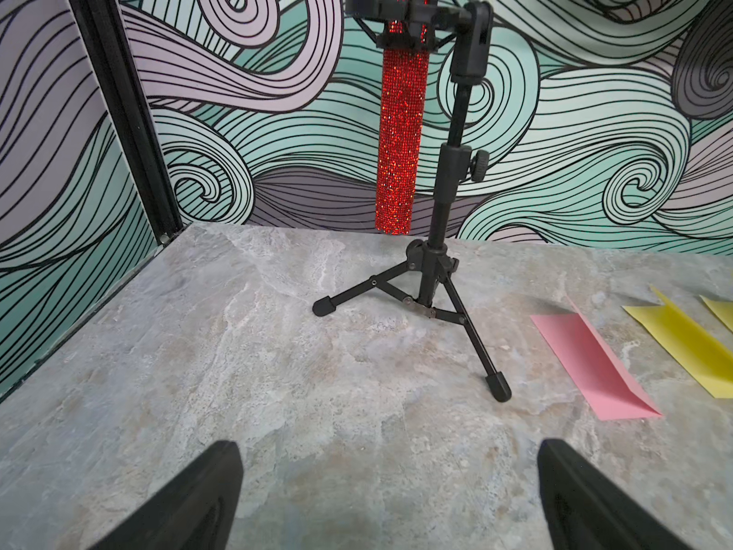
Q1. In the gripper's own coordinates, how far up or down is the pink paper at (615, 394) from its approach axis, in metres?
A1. Down: 0.119 metres.

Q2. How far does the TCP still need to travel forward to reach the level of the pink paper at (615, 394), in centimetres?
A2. 13.7 centimetres.

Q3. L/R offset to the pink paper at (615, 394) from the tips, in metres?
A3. Right: 0.201 metres.

